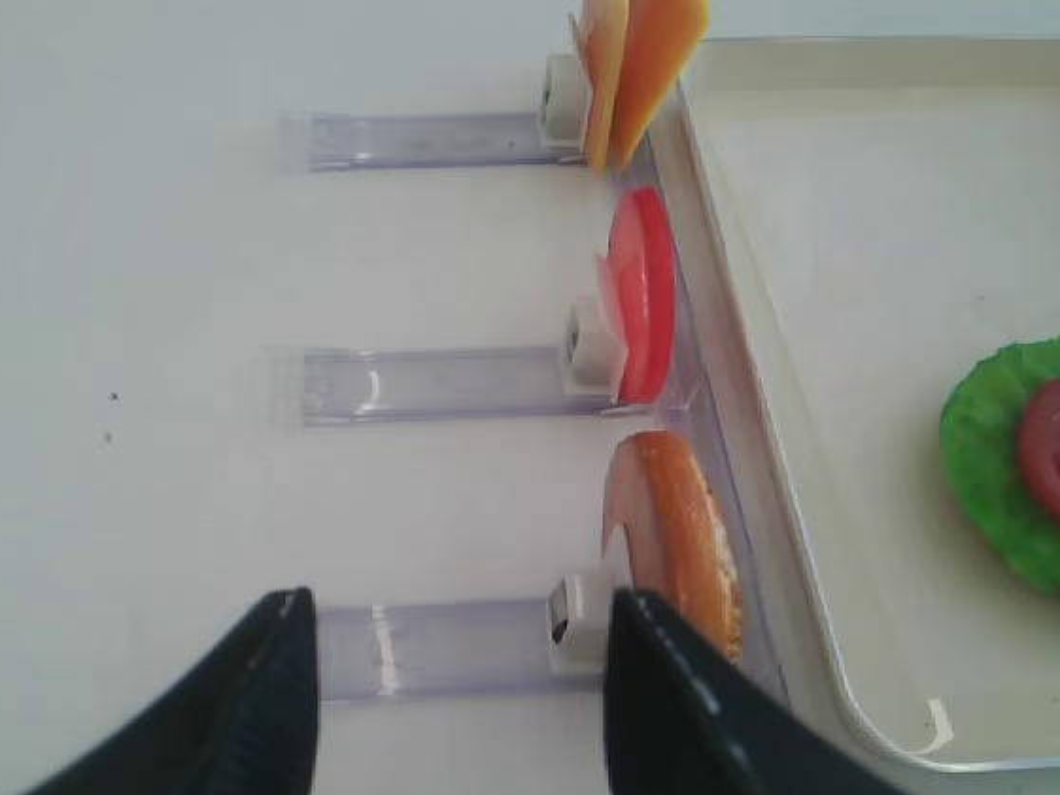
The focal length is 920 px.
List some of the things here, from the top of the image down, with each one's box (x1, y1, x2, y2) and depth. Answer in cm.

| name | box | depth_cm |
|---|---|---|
| orange toy cheese slice | [610, 0, 709, 166] | 38.8 |
| orange toy cheese slice | [571, 0, 629, 170] | 39.7 |
| white tray | [684, 40, 1060, 770] | 44.6 |
| red toy tomato | [603, 187, 676, 404] | 32.9 |
| green toy lettuce | [941, 336, 1060, 595] | 36.0 |

